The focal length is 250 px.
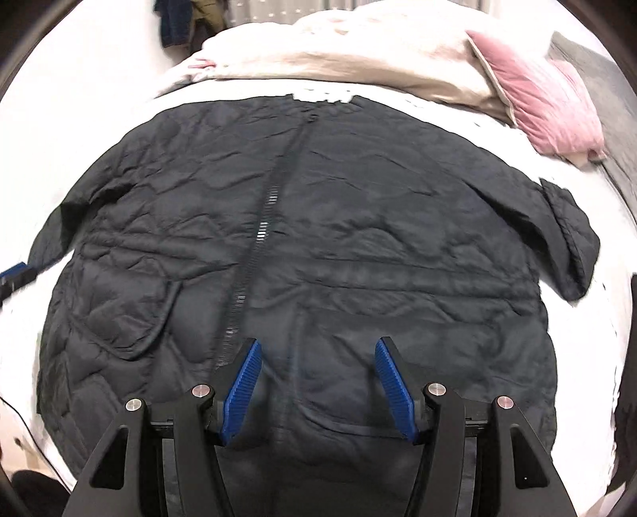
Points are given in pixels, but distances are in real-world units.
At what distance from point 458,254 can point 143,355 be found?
28.6cm

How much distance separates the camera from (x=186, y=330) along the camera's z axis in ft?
0.55

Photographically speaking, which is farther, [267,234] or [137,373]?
[267,234]

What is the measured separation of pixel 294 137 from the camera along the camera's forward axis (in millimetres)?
270

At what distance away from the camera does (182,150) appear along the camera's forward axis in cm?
27.0

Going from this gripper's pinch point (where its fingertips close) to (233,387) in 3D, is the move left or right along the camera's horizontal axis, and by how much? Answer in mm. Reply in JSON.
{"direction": "left", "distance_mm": 31}

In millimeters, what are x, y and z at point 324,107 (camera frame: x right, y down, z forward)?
(8, -281, 334)

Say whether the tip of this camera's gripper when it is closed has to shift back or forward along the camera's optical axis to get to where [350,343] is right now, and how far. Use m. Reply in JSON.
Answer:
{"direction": "forward", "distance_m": 0.028}

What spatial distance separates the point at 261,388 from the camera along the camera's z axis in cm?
14.2

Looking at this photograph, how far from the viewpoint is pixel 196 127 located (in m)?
0.29

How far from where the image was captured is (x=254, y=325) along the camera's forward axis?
0.575ft

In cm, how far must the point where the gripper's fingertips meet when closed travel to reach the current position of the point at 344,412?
5.1

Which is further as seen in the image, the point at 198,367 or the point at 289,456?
the point at 198,367

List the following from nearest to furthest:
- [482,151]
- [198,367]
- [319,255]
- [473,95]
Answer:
1. [198,367]
2. [319,255]
3. [482,151]
4. [473,95]

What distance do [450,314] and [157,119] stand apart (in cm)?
49.1

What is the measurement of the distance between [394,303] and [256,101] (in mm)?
420

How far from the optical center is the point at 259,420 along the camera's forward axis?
134 millimetres

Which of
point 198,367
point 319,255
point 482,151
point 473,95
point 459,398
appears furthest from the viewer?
point 473,95

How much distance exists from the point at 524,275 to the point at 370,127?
0.875 ft

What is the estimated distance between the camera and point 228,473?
0.377 ft

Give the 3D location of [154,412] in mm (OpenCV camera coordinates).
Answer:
(-59, 48, 63)

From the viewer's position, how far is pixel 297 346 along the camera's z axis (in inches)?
6.13

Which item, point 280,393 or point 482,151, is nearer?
point 280,393

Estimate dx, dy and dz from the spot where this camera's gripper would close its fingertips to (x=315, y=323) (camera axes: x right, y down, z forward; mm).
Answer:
(-4, -5, 36)

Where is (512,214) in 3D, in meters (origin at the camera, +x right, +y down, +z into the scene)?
(0.226, -0.074, 0.213)

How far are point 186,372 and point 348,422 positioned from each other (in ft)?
0.40

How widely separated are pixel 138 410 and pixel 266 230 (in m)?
0.18
